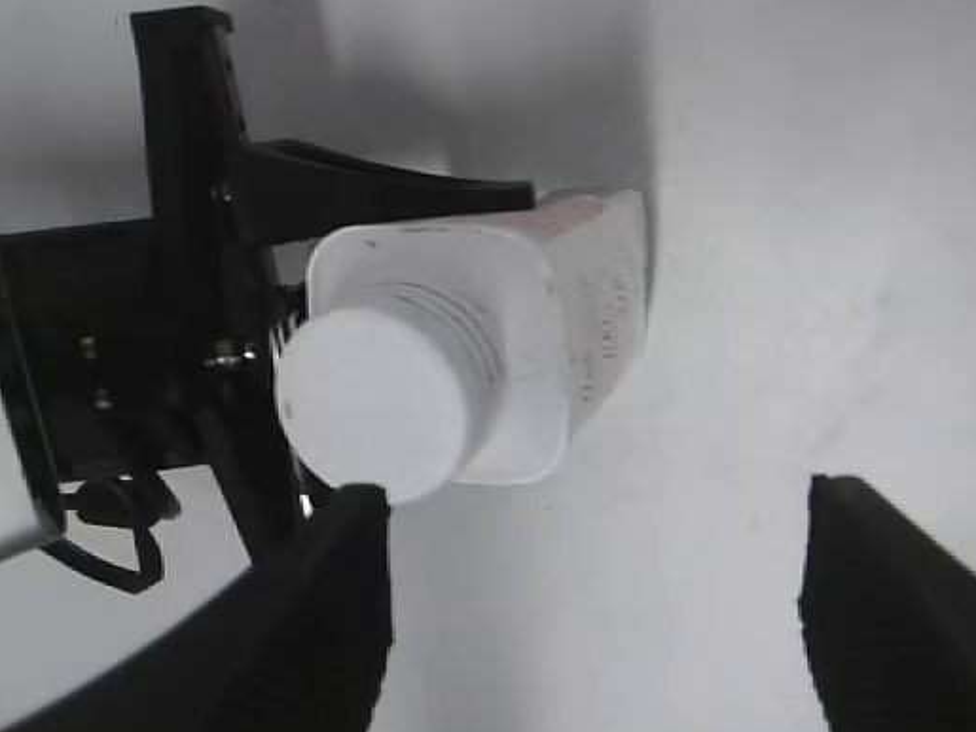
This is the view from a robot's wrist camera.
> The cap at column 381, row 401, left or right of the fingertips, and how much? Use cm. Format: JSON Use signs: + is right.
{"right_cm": -3.9}
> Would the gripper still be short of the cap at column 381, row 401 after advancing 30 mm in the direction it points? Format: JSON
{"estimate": true}
